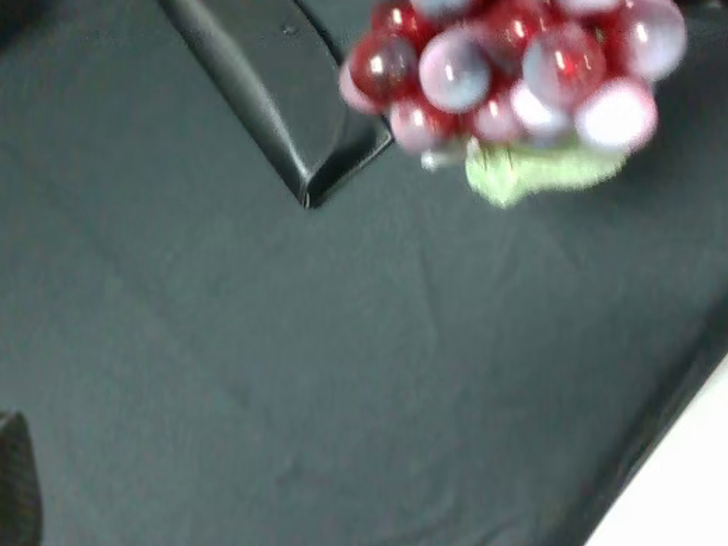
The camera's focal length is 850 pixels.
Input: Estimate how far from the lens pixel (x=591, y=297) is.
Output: About 49.4 centimeters from the camera.
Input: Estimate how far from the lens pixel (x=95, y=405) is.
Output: About 45.5 centimeters from the camera.
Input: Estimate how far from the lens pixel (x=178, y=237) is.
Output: About 48.1 centimeters from the camera.
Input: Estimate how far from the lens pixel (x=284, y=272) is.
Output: About 48.2 centimeters from the camera.
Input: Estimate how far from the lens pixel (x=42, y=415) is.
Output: About 45.2 centimeters from the camera.
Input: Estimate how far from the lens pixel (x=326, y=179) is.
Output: About 48.8 centimeters from the camera.
